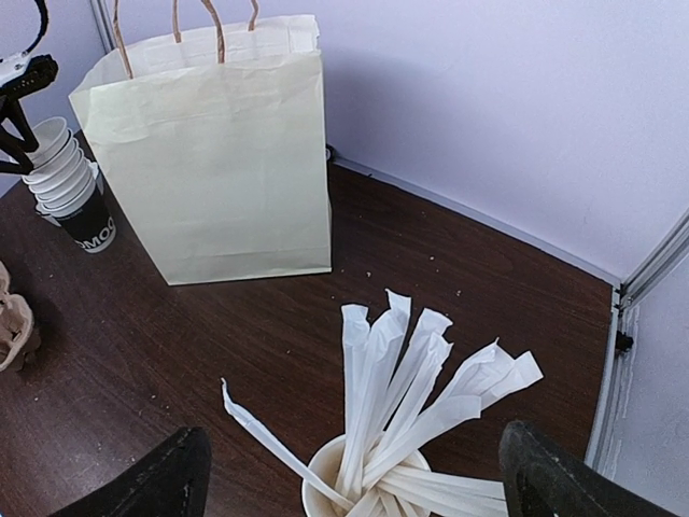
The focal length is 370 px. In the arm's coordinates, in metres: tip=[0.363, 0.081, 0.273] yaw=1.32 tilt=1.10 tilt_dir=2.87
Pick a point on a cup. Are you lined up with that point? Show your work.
Cup: pixel (326, 460)
Spot straight below the gripper: (346, 485)
Error right in the image ≈ -0.013 m
Error up in the image ≈ 0.018 m
Image right, in the arm's axes = (cos(yaw), sin(yaw)) = (cos(1.32), sin(1.32)) = (0.248, 0.969)
Image up, in the arm's axes = (-sin(yaw), cos(yaw)) = (-0.969, 0.248)
Move = error right · image right + error up · image up = -0.013 · (0.248, 0.969) + 0.018 · (-0.969, 0.248) = (-0.021, -0.008) m
Goal = tip + move = (0.363, 0.081) + (-0.021, -0.008) = (0.342, 0.073) m
Distance to move = √((-0.021)² + (-0.008)²) = 0.022 m
Lined up (within 0.02 m)? 0.022 ≥ 0.02, so no
